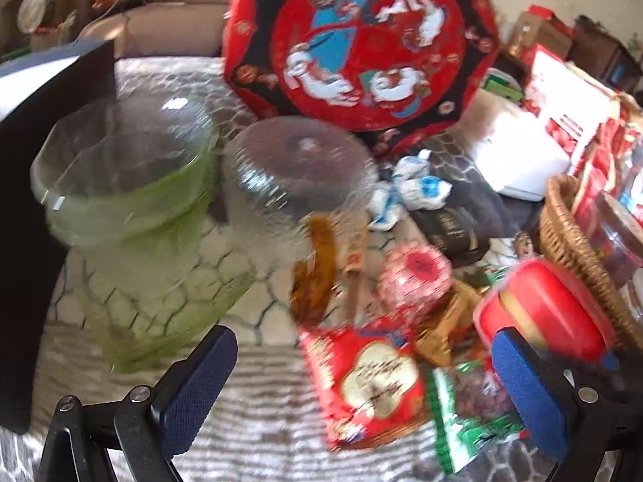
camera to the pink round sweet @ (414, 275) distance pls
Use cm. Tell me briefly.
It's 19 cm away.
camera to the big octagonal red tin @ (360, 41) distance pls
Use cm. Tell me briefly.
It's 23 cm away.
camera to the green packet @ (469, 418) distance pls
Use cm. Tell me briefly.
It's 17 cm away.
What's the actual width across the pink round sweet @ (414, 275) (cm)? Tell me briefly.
5 cm wide.
